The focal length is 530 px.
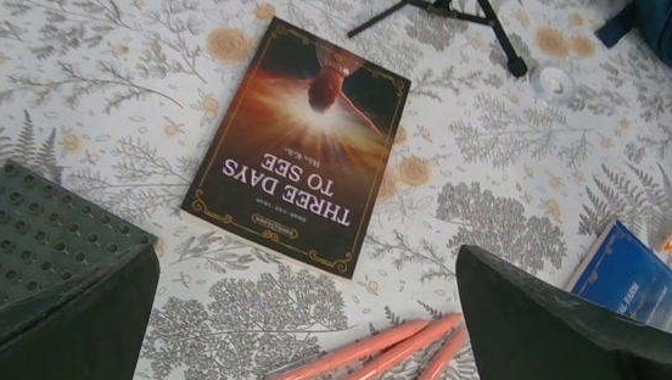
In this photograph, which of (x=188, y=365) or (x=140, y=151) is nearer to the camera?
(x=188, y=365)

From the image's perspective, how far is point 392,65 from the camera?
1.713 ft

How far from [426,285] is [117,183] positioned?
0.868 feet

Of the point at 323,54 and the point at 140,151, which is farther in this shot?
the point at 323,54

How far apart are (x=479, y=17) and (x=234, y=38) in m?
0.245

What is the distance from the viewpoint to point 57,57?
42.8 cm

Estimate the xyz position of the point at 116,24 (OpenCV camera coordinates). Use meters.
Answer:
(-0.196, -0.147, 0.454)

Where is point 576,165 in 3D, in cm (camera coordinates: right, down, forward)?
(24.1, -2.5, 53.7)

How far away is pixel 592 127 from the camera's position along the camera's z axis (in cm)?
56.3

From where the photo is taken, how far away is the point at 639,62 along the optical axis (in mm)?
624

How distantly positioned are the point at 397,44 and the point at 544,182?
0.198 metres

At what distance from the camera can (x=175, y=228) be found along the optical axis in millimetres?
402

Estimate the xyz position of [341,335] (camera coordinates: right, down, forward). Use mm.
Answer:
(4, 113, 407)

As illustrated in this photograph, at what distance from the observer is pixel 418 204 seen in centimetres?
46.9

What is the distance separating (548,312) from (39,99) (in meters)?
0.432

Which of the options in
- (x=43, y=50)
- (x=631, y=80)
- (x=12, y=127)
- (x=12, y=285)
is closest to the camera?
(x=12, y=285)

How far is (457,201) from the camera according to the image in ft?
1.582

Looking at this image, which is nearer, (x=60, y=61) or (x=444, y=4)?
(x=60, y=61)

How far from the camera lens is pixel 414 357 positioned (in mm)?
416

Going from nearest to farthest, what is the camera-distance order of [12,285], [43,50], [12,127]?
1. [12,285]
2. [12,127]
3. [43,50]

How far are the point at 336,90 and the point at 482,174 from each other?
0.159m

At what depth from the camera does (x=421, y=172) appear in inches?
19.02

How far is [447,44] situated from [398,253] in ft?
0.785
